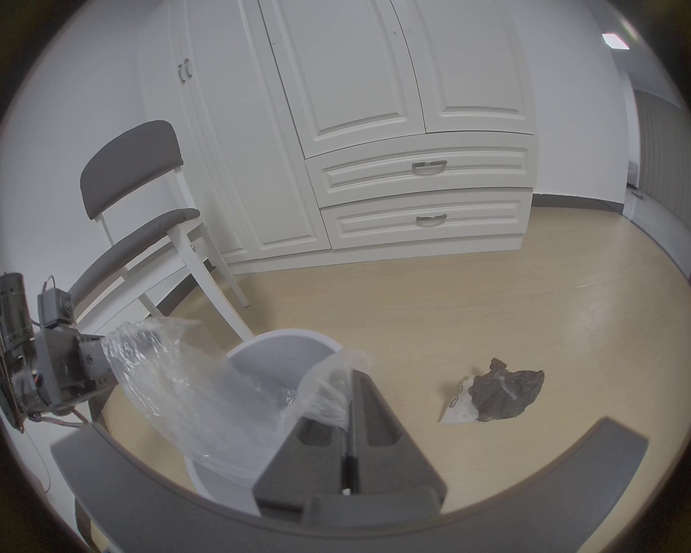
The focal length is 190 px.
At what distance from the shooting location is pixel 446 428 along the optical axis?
0.858ft

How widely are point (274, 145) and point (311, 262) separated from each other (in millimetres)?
504

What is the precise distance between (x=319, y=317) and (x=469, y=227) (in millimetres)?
617

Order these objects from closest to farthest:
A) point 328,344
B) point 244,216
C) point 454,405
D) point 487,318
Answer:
point 328,344 < point 454,405 < point 487,318 < point 244,216

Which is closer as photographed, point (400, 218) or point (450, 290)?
point (450, 290)

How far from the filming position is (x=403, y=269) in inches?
27.07

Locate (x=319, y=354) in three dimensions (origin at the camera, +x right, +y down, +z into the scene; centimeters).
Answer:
(-3.6, 10.3, 23.5)

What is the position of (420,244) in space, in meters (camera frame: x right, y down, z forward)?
(0.287, -0.125, 0.689)

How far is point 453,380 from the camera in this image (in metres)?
0.332

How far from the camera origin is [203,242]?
89.1cm

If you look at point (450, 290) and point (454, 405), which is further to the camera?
point (450, 290)

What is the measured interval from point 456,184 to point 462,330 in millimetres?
446

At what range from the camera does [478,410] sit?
0.208 meters

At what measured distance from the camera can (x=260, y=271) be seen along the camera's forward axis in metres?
0.959

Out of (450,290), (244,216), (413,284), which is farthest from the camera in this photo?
(244,216)

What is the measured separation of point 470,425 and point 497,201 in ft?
2.174

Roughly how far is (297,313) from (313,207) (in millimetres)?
389

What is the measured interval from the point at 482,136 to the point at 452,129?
0.099 m

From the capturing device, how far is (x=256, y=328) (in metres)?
0.614

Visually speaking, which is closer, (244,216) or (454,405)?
(454,405)

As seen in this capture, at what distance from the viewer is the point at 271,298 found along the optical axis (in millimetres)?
739

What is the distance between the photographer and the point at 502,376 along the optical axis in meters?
0.184

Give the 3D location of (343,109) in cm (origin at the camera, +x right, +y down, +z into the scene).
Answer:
(-0.8, -50.5, 44.9)
